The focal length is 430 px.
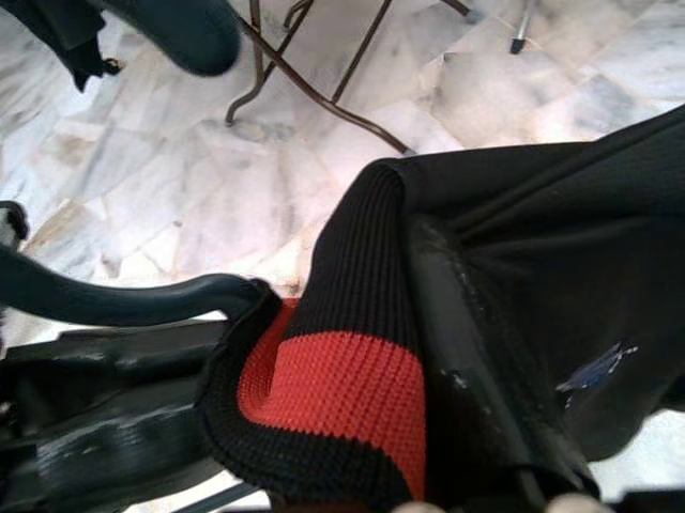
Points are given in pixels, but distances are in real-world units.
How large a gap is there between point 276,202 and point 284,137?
0.20 metres

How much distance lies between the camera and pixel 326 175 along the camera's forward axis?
3.416 feet

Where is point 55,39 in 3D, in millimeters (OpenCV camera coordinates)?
(-473, -351, 709)

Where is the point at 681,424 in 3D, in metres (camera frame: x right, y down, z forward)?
(0.507, 0.259, 0.640)

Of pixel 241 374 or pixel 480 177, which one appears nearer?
pixel 241 374

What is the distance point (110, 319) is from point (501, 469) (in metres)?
0.08

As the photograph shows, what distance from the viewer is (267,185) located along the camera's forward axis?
110.1cm

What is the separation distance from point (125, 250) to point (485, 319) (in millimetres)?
1306

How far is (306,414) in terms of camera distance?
0.06 meters

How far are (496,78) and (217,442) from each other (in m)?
1.08

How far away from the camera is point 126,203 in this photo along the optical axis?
1.29 m

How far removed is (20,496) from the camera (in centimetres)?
9.4

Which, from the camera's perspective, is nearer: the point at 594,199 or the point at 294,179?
the point at 594,199

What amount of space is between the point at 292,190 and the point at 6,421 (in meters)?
0.98

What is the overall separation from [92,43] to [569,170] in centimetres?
87.0

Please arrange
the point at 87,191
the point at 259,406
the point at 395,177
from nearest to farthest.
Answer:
the point at 259,406 < the point at 395,177 < the point at 87,191

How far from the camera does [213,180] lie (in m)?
1.18

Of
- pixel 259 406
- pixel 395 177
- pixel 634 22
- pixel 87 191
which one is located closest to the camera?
pixel 259 406

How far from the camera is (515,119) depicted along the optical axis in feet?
3.04

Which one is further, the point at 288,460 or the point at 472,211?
the point at 472,211

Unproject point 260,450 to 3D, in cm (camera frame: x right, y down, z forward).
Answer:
(-1.2, 3.1, 6.6)

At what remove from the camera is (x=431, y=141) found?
0.98 m

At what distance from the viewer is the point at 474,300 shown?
0.209ft
